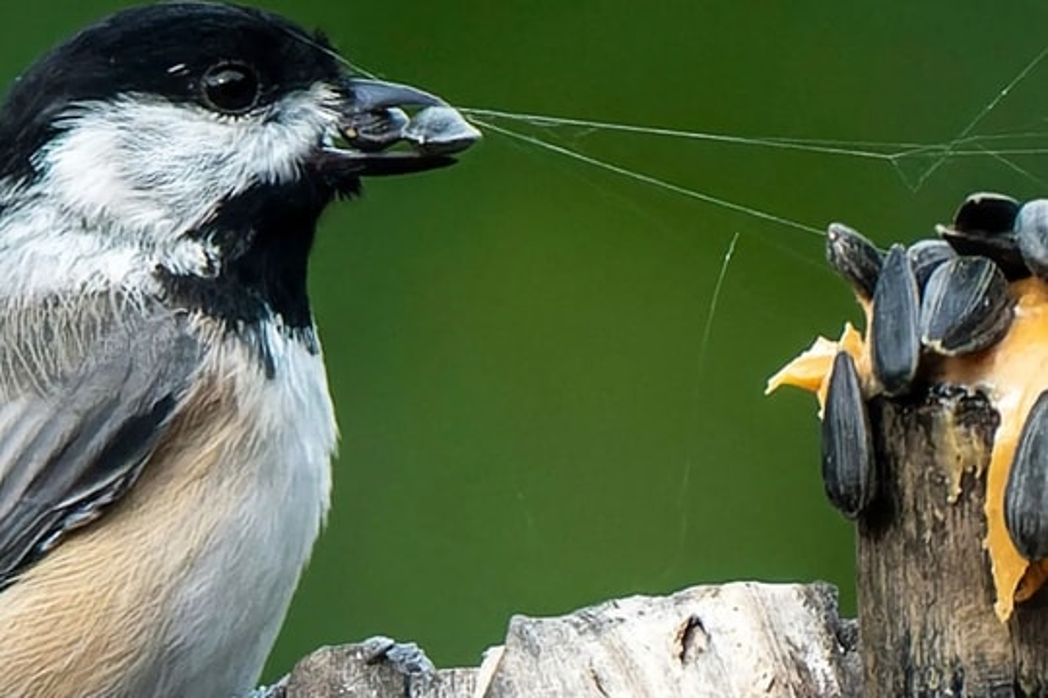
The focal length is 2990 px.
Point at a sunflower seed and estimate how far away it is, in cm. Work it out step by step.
Pixel: (847, 443)
Endpoints: (841, 351), (852, 518)
Size in pixels = sqrt((852 - 841)^2 + (518 - 351)^2) = 167 px
True size: about 1.1 cm
Depth = focal length * true size / size in pixels = 2990 * 1.1 / 167 = 19.7 cm
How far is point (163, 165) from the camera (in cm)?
26.3
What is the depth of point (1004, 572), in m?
0.191
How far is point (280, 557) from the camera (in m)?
0.257
